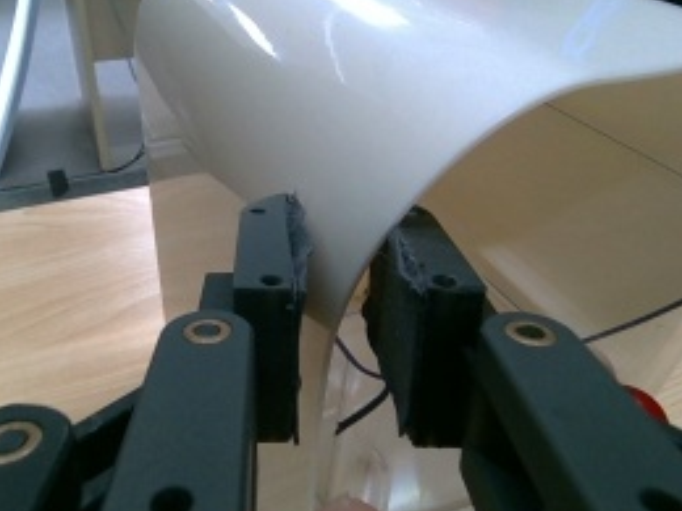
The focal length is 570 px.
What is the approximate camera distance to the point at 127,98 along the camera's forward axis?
1.841 meters

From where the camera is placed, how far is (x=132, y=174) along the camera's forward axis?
5.133 feet

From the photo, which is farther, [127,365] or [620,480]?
[127,365]

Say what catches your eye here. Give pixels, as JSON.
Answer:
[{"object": "white cover", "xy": [455, 66]}]

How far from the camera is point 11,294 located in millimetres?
324

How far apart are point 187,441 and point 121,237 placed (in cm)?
35.1

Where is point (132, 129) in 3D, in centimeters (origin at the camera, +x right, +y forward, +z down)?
(-65.5, 171.1, -39.5)

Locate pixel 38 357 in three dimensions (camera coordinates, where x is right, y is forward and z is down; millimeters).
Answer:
(-163, 291, 55)

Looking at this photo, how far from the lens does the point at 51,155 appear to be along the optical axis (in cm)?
159.4

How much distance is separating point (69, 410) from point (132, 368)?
0.037m

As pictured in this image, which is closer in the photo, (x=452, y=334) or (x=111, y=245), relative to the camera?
(x=452, y=334)

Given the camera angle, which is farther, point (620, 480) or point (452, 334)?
point (452, 334)

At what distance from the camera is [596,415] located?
0.064m

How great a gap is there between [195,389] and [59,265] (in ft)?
1.084

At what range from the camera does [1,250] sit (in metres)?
0.352

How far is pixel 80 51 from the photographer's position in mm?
1455

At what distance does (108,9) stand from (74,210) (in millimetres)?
1210

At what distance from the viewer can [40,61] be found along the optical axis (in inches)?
81.42
